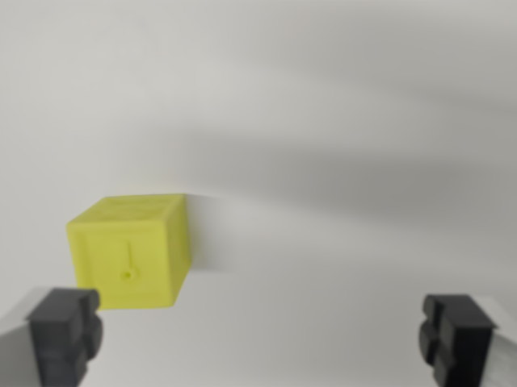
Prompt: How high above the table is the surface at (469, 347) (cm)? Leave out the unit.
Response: 17.9

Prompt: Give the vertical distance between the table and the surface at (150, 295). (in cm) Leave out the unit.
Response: 5.4

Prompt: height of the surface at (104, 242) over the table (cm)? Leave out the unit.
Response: 5.6

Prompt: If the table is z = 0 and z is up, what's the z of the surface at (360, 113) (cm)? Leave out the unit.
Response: 0.0

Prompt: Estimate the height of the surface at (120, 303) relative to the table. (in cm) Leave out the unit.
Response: 5.4

